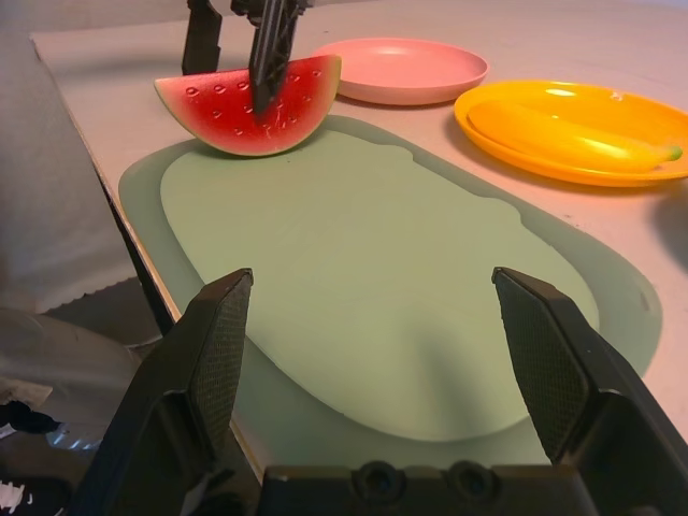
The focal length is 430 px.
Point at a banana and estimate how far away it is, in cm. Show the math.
Position in the image: (524, 129)
Endpoints: (467, 114), (657, 165)
Size in the image = √((657 - 467)² + (165 - 114)²) = 197 px
Physical size ≈ 13.6 cm
Depth = focal length × physical size / size in the image = 430 × 13.6 / 197 = 29.7 cm
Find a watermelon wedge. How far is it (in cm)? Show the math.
Position in the image: (211, 104)
Endpoints: (247, 69), (259, 155)
Size in the image = √((259 - 247)² + (155 - 69)²) = 87 px
Physical size ≈ 5.8 cm
Depth = focal length × physical size / size in the image = 430 × 5.8 / 87 = 28.7 cm
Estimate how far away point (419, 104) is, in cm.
39.5
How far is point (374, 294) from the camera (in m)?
0.210
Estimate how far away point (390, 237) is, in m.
0.246
